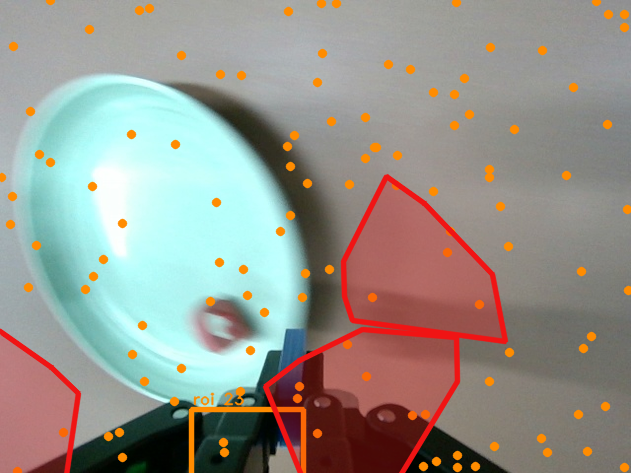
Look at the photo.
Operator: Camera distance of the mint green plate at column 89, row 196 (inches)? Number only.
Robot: 9.8
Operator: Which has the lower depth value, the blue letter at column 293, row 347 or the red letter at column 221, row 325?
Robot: blue letter
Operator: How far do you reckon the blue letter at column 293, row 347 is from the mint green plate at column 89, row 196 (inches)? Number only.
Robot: 7.4
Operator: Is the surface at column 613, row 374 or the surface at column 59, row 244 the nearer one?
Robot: surface at column 613, row 374
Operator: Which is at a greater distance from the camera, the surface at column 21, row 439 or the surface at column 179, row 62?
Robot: surface at column 21, row 439
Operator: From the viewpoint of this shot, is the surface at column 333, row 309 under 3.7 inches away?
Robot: No.
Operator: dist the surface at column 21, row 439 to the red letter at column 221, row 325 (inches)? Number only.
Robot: 13.9
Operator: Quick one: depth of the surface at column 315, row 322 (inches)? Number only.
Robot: 8.6
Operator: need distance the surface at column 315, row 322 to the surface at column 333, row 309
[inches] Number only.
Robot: 0.6
